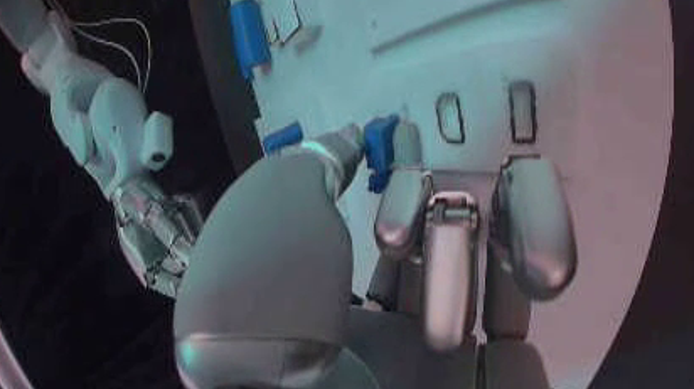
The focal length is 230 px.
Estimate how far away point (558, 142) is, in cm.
7.9
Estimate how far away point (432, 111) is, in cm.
12.2
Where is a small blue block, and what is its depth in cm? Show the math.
Location: (250, 37)
Opposite edges: (240, 0), (255, 64)
Size in the image = √((255 − 240)² + (64 − 0)²) = 66 px
Actual size ≈ 5.9 cm
Depth = focal length × actual size ÷ size in the image = 230 × 5.9 ÷ 66 = 20.6 cm
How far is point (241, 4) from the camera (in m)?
0.192
